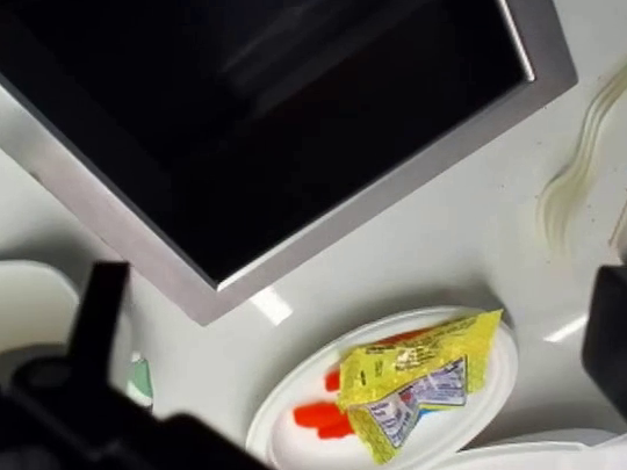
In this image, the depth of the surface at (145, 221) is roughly 13 in.
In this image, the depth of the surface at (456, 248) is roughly 16 in.
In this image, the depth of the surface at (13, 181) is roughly 11 in.
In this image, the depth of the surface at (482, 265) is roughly 16 in.
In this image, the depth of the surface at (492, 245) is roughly 16 in.
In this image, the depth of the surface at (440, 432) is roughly 19 in.
